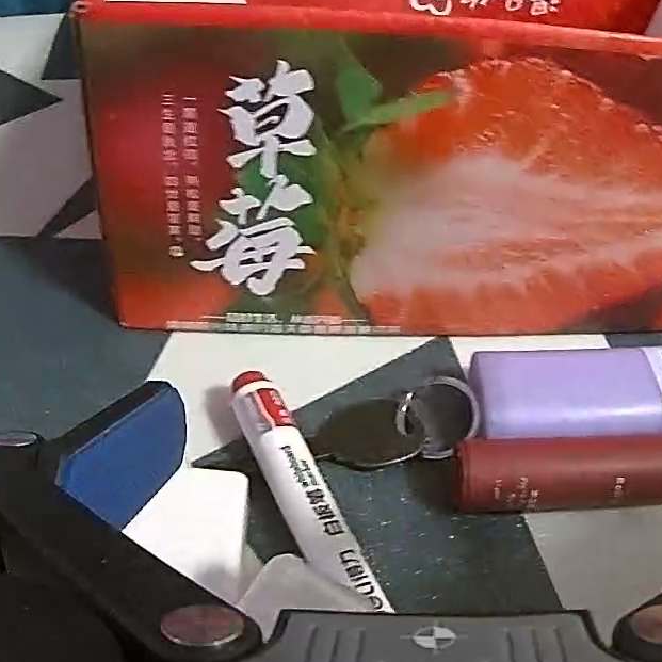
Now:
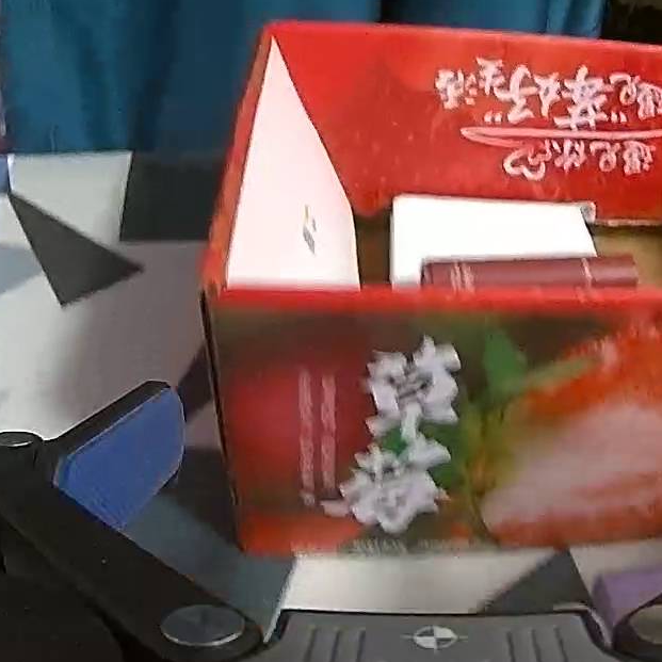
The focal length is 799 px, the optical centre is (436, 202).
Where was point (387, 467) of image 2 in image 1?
[251, 215]
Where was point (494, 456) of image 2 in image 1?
[357, 206]
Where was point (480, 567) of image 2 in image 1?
[354, 352]
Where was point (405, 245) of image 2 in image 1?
hidden
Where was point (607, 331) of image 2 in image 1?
[459, 62]
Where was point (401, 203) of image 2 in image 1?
hidden
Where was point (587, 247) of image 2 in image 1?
hidden
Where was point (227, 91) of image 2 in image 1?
out of view
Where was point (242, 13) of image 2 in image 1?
out of view
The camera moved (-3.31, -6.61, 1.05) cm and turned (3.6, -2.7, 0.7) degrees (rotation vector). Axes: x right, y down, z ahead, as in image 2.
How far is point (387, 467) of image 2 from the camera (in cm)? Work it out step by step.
Match in image 1: (251, 215)
Lens distortion: too large to triangulate
Depth by eye ~ 25.3 cm
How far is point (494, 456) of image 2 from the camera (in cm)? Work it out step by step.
Match in image 1: (357, 206)
Lens distortion: too large to triangulate
Depth by eye ~ 25.5 cm
